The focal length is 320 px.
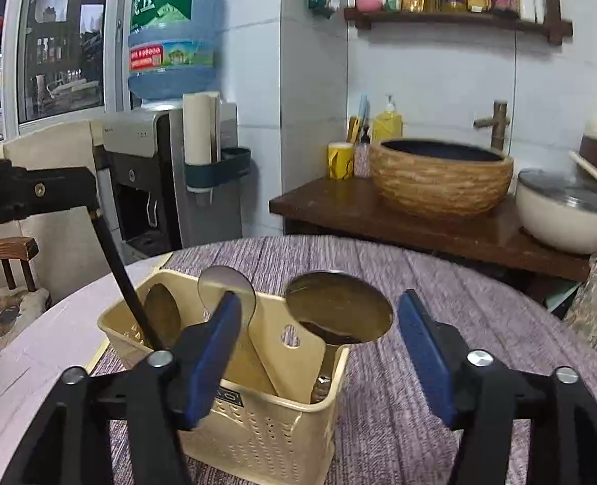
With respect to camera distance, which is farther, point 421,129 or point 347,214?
point 421,129

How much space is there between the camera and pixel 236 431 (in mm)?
156

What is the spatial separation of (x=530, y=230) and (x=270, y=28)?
802 millimetres

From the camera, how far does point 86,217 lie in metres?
0.85

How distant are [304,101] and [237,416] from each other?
2.855 feet

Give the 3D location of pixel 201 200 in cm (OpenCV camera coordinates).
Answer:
(-24.9, -10.3, 78.4)

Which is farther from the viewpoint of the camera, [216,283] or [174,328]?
[174,328]

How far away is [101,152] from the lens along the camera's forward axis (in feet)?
2.75

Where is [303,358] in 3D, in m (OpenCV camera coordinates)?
(0.003, 0.075, 0.198)

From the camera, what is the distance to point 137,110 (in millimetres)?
750

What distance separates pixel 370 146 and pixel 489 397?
765mm

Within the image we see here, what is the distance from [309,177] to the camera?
0.97 metres

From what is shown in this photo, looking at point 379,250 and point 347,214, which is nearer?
point 379,250

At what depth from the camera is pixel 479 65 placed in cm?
76.8

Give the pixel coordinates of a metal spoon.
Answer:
(339,307)

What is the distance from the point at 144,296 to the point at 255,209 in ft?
2.54

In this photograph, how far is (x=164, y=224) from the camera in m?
0.79

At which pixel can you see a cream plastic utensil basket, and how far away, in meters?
(262, 434), 0.148 meters

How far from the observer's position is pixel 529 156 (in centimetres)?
79.2
